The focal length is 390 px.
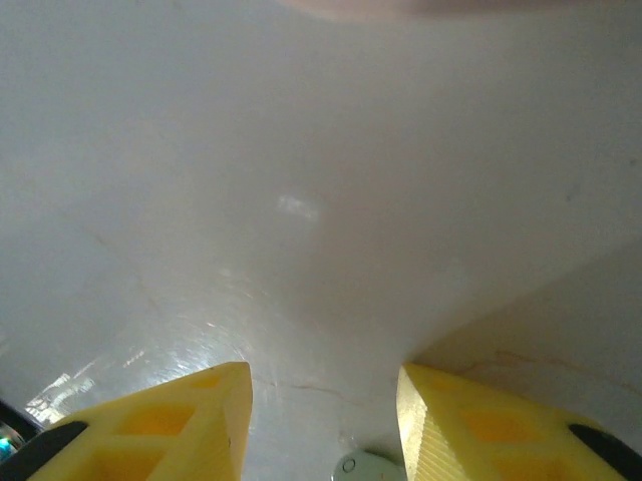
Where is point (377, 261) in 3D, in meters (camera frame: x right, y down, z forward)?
(0.012, 0.004, 0.078)

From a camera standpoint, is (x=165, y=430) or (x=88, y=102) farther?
(x=88, y=102)

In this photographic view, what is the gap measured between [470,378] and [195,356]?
3.62 inches

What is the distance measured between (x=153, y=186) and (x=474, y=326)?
8.1 centimetres

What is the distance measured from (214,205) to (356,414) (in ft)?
0.223

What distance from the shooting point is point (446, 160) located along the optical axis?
0.202 ft

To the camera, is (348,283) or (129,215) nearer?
(348,283)

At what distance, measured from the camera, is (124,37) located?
0.079 metres

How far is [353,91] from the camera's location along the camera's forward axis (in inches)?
2.48

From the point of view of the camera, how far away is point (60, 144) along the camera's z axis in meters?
0.109

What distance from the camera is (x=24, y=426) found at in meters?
0.363

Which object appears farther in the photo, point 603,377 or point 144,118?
point 144,118

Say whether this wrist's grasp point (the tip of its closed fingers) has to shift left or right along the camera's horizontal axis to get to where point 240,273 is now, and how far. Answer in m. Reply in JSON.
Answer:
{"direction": "left", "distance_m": 0.021}

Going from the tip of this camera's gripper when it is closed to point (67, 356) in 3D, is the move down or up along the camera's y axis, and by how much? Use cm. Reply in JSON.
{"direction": "down", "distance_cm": 2.7}

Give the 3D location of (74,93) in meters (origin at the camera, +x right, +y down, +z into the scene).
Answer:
(-0.059, -0.035, 0.095)

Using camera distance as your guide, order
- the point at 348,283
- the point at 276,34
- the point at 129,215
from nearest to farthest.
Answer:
1. the point at 276,34
2. the point at 348,283
3. the point at 129,215

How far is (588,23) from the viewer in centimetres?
4.6

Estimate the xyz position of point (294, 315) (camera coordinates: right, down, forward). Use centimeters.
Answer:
(-0.6, 1.9, 9.9)

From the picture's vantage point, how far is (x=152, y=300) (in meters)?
0.129

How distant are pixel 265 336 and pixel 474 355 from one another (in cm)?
5.5

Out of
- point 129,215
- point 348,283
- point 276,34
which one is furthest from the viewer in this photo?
point 129,215

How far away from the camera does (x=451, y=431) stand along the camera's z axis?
6.2 centimetres

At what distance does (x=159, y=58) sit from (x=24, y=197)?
0.093 m

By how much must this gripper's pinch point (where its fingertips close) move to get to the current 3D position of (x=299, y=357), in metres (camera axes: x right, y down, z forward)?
(-0.007, -0.002, 0.013)

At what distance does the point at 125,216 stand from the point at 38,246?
66 mm

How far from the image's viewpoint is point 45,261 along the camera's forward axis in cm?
15.4

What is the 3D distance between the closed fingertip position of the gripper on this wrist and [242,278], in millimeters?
33
